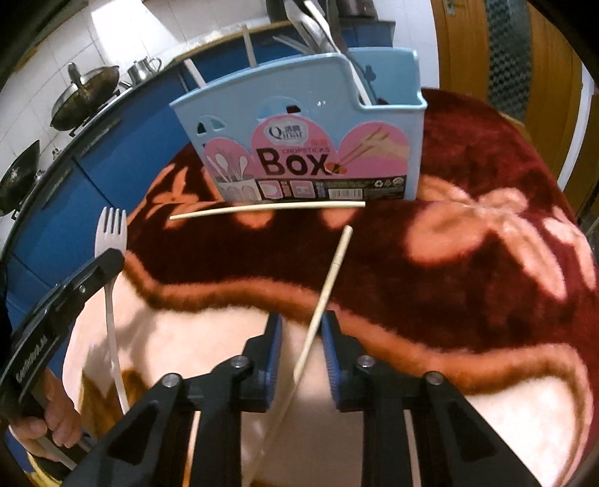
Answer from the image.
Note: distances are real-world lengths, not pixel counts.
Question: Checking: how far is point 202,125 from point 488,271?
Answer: 22.9 cm.

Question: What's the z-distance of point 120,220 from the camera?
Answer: 13.1 cm.

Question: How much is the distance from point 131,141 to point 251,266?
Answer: 62.3 cm.

